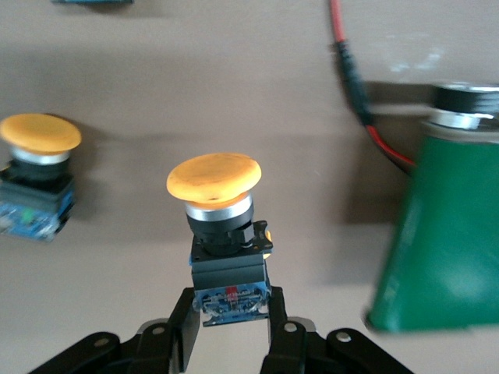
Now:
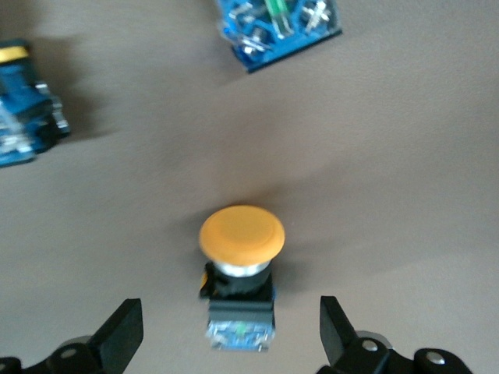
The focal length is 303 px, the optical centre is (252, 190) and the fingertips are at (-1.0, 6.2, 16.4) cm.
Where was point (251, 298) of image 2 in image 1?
[39, 187]
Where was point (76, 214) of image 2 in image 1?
out of view
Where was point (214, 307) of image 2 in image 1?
[6, 188]
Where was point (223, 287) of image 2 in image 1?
[13, 170]
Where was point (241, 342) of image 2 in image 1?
[26, 229]
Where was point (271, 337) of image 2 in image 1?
[54, 229]
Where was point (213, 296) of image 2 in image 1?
[6, 178]
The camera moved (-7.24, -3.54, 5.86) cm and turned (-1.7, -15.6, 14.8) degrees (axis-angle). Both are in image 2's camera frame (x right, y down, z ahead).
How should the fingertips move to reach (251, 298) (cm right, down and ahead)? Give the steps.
In image 1: (39, 187)
Lens distortion: small
With the camera's turn undone = (39, 187) rotated by (1.7, 15.6, -14.8) degrees = (148, 217)
Disparity in x = 148 - 251 = -103 px
Pixels from centre = 148 - 252 = -104 px
Depth = (focal length * move right - pixels from centre * move ahead) / disparity = (303 * (-7.24) - (-104) * 5.86) / (-103) = (-2193.72 - (-609.44)) / (-103) = -1584.28 / (-103) = 15.4 cm
Right of the camera = (x - centre x) * depth / focal length = (251 - 252) * 15.4 / 303 = -0.1 cm
Down from the camera = (y - centre y) * depth / focal length = (298 - 190) * 15.4 / 303 = 5.5 cm
From the fingertips = (right, down, depth) - fingertips = (-0.1, 5.5, 15.4) - (-1.0, 6.2, 16.4) = (0.9, -0.7, -1.0) cm
Is that point where the fingertips would close? yes
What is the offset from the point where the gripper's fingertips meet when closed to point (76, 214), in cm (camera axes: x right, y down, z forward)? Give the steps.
In image 1: out of view, so can't triangulate
Depth by eye ≈ 15.9 cm
Right of the camera = (x - centre x) * depth / focal length = (76 - 252) * 15.9 / 303 = -9.2 cm
Down from the camera = (y - centre y) * depth / focal length = (214 - 190) * 15.9 / 303 = 1.3 cm
From the fingertips = (right, down, depth) - fingertips = (-9.2, 1.3, 15.9) - (-1.0, 6.2, 16.4) = (-8.2, -4.9, -0.5) cm
Is that point where the fingertips would close? no
